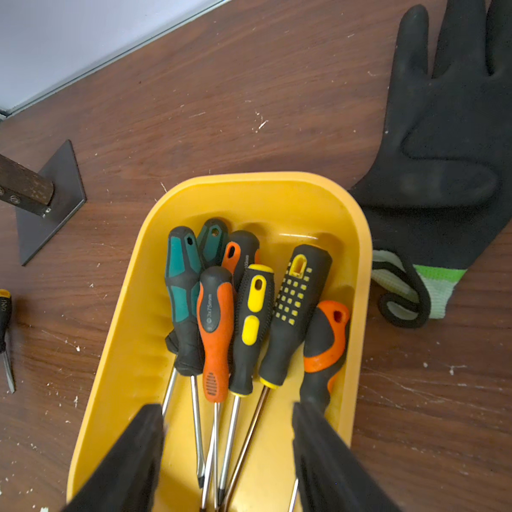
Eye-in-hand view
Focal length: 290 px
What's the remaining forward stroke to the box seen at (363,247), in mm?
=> 74 mm
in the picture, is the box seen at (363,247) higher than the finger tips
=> Yes
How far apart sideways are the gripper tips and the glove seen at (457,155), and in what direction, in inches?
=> 6 in to the right
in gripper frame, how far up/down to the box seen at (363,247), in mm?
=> 26 mm up
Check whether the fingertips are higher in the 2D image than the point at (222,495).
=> Yes
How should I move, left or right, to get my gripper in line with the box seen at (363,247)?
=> Right
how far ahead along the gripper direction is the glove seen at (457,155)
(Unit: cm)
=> 13 cm
